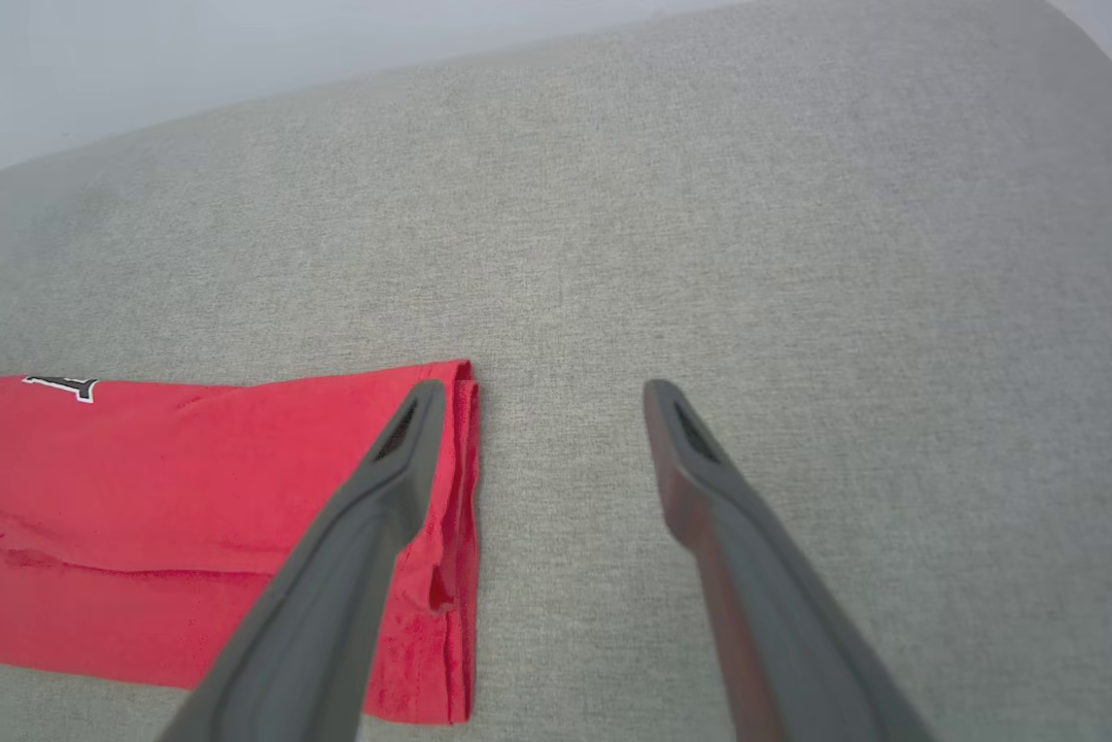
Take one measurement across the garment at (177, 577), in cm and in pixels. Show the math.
Physical size ≈ 14.6 cm
Endpoints: (176, 686), (180, 385)
Size in the image = √((180 - 176)² + (686 - 385)²) = 301 px
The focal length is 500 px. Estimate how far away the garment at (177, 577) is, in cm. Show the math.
Distance from the camera = focal length · physical size / size in the image = 500 · 14.6 / 301 = 24.3 cm
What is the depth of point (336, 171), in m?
0.332
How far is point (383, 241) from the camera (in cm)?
29.0
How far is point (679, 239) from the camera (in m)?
0.250
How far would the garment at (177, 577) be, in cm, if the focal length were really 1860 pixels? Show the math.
Distance from the camera = focal length · physical size / size in the image = 1860 · 14.6 / 301 = 90.2 cm
